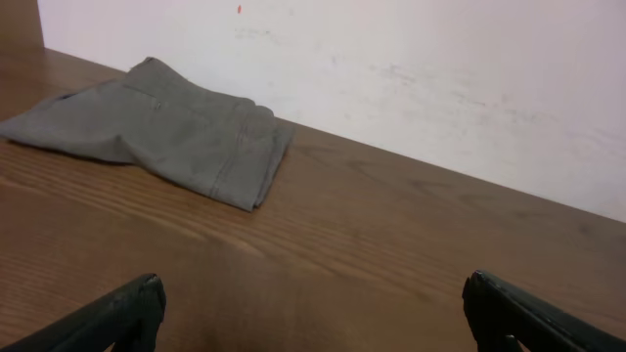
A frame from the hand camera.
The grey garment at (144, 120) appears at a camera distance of 39.7 cm.
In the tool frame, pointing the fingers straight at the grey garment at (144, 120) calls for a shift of 21.5 cm to the left and 3.9 cm down.
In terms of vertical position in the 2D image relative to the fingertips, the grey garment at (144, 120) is further up.
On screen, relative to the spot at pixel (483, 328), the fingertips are higher.
